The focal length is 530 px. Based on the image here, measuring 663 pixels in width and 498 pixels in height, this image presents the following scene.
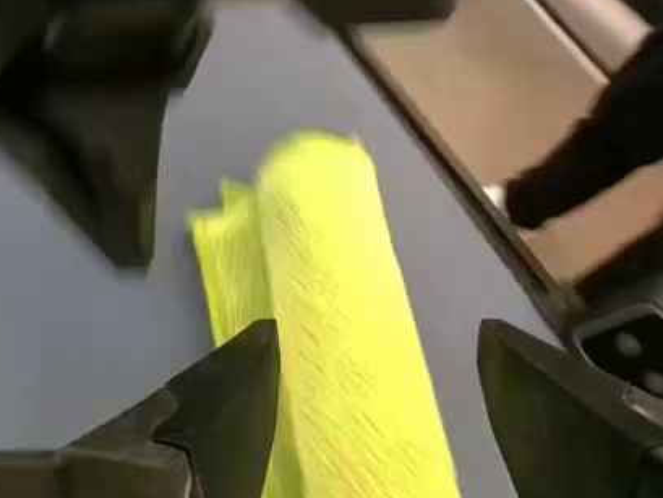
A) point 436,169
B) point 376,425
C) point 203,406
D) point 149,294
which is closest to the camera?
point 203,406

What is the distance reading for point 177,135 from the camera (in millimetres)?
224

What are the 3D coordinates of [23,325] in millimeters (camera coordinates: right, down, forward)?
(-101, 25, 171)

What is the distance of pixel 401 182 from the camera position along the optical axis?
0.823 feet

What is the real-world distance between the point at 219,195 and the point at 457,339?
0.118 metres

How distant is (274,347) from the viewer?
97 mm

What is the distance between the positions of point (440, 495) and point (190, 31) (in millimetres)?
133

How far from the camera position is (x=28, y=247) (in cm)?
18.2

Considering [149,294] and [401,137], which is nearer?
[149,294]

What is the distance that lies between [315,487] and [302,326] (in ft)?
0.136

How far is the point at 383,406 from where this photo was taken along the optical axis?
0.139 metres

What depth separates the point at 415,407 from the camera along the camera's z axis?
0.142m

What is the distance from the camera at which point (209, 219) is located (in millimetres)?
203

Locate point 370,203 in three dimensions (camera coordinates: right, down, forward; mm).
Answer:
(13, -15, 175)

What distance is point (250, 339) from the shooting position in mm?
94

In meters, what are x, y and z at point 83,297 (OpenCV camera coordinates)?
(-0.086, 0.017, 0.182)

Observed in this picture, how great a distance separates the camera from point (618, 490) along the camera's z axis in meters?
0.062

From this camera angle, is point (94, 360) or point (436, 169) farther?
point (436, 169)

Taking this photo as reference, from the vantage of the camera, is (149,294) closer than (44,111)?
No

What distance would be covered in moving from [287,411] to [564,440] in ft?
0.253

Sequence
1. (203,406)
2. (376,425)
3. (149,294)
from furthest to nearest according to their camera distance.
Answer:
(149,294) > (376,425) > (203,406)
